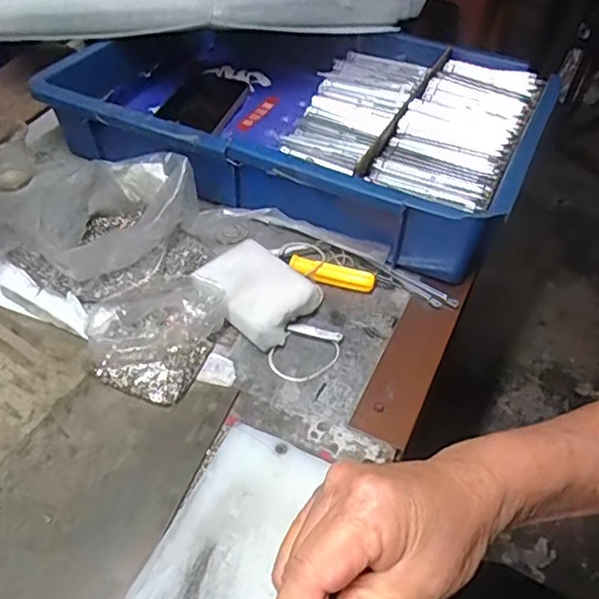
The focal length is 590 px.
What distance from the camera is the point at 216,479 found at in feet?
1.14

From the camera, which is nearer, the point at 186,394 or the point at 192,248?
the point at 186,394

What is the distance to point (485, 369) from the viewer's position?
115.9 cm

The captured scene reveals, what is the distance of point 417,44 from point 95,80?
330 millimetres

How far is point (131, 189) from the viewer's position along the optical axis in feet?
1.61

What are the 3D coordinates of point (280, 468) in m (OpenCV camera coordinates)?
(-0.011, 0.101, 0.354)

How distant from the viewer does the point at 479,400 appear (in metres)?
1.14

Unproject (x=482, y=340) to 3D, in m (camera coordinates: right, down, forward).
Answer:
(0.377, 0.085, 1.222)

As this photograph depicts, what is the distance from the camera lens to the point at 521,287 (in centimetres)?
135.5

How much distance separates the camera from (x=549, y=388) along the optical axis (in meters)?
1.18

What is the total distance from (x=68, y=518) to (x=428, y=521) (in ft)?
0.70

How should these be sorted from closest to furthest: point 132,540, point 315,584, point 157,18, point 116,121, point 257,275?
point 315,584 < point 132,540 < point 257,275 < point 116,121 < point 157,18

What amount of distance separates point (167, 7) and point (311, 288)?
318 mm

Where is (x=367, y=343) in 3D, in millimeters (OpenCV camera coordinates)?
(50, 32, 432)

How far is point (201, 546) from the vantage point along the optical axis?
319mm

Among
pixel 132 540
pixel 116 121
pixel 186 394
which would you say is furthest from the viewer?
pixel 116 121

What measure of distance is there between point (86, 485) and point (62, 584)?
5.6 cm

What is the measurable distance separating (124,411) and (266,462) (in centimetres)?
10.1

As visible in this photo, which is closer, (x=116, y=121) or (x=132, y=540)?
(x=132, y=540)

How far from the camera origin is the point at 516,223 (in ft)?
5.00

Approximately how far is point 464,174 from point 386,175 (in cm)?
6.2

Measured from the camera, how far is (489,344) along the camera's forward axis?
1.23 meters
